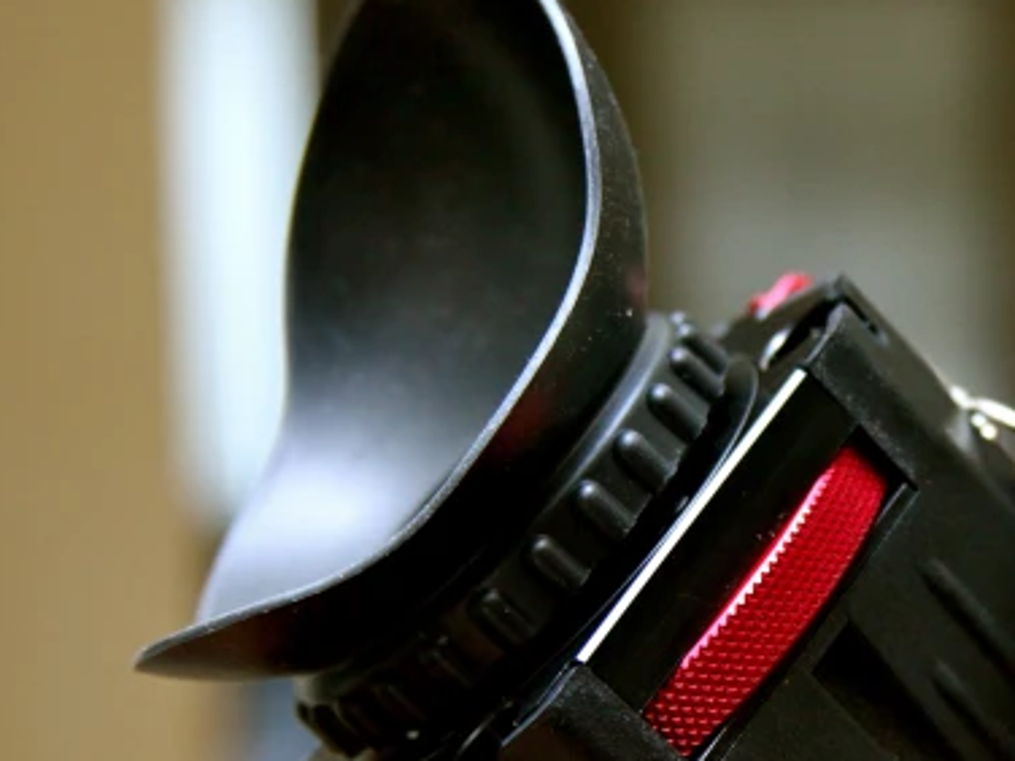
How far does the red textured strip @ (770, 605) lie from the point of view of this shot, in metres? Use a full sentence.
Looking through the camera, the red textured strip @ (770, 605) is about 0.333 m away.

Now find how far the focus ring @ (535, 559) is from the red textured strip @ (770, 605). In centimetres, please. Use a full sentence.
Measured point to point, the red textured strip @ (770, 605) and the focus ring @ (535, 559) are 2.7 cm apart.

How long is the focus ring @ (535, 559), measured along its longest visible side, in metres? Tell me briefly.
Tip to tip, the focus ring @ (535, 559) measures about 0.059 m.

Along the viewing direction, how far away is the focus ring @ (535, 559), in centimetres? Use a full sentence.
Relative to the camera, the focus ring @ (535, 559) sits at a depth of 32.4 cm.

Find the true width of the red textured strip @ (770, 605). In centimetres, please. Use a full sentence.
The real-world width of the red textured strip @ (770, 605) is close to 0.9 cm.

